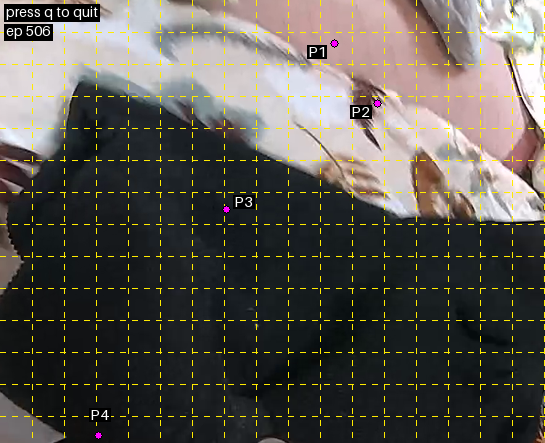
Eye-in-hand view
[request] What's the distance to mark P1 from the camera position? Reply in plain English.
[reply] From the viewpoint of this photo, mark P1 is 56.9 centimetres away.
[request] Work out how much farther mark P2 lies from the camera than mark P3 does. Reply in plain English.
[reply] The offset in depth of mark P2 relative to mark P3 is 31.1 centimetres.
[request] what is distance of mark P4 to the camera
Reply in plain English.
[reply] The distance between the camera and mark P4 comes out to 7.9 centimetres.
